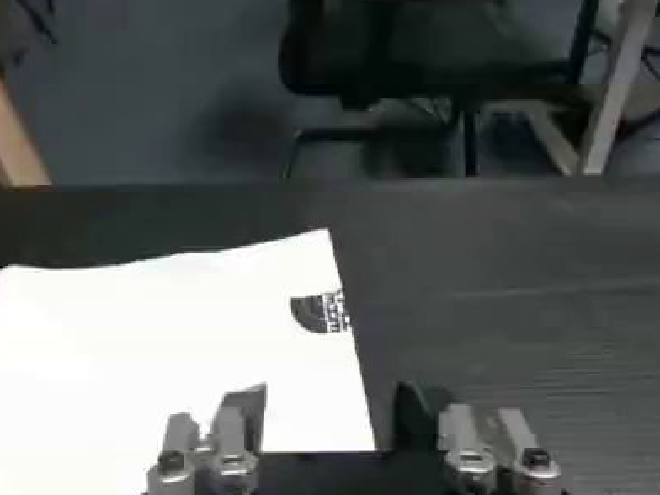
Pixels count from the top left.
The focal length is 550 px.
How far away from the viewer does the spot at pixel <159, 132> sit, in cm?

210.6 cm

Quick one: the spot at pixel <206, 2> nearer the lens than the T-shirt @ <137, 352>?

no

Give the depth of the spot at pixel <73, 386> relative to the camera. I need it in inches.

9.3 in

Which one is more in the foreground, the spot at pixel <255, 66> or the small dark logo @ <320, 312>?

the small dark logo @ <320, 312>

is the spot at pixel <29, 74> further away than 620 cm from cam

no

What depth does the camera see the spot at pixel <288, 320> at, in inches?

10.2 in

